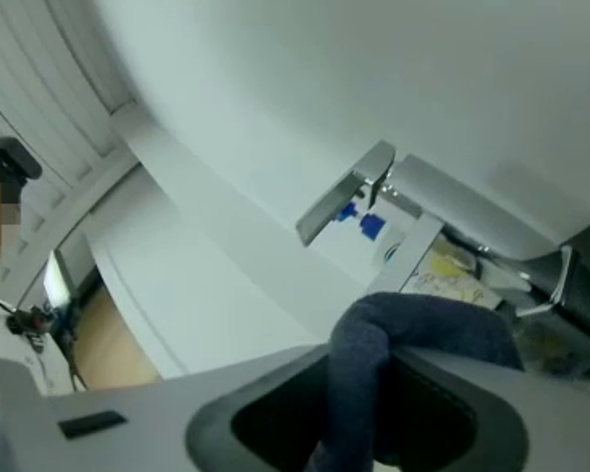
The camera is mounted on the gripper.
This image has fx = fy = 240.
How far away does the dark blue cloth at (364,409) sit from the point where this was shot, in cm? No need to be exact.
I'd estimate 9 cm.
distance from camera to the spot at (341,256), in cm? No need to be exact.
64 cm, roughly.
Between the spot at (574,243) and the spot at (364,139), what's the distance, in cm? No need to be exact.
It comes to 23 cm.
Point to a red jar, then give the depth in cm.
I'd need a view that shows the red jar, and this one doesn't.
